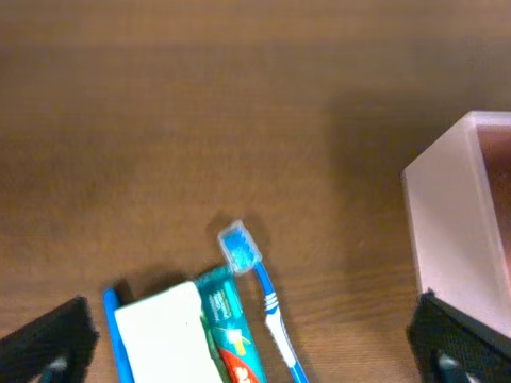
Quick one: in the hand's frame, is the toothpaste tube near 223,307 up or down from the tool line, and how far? 0.114 meters down.
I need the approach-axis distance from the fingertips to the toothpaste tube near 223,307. Approximately 0.119 meters.
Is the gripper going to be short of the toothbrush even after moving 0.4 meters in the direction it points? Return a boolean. False
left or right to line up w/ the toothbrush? Left.
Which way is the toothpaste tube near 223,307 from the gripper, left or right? Left.
